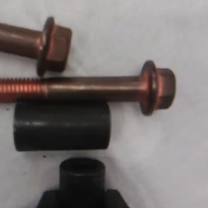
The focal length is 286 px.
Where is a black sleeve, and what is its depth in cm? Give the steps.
Position in the image: (61, 125)
Endpoints: (13, 126), (110, 125)
Size in the image = sqrt((110 - 13)^2 + (126 - 125)^2) = 97 px
Physical size: about 3.5 cm
Depth = focal length * physical size / size in the image = 286 * 3.5 / 97 = 10.3 cm
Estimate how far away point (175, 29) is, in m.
0.115
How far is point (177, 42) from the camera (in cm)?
11.6
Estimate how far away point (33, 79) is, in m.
0.107
